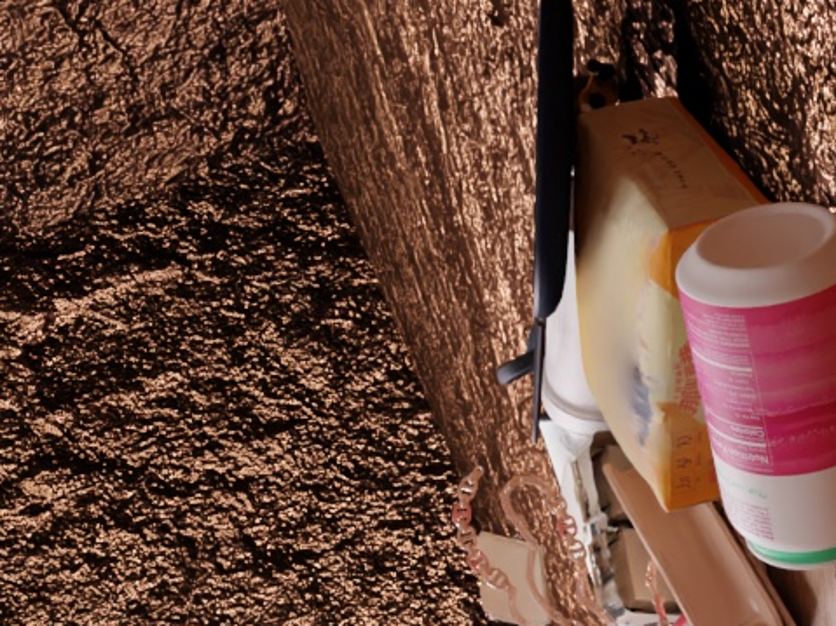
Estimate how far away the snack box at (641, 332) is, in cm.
93.7
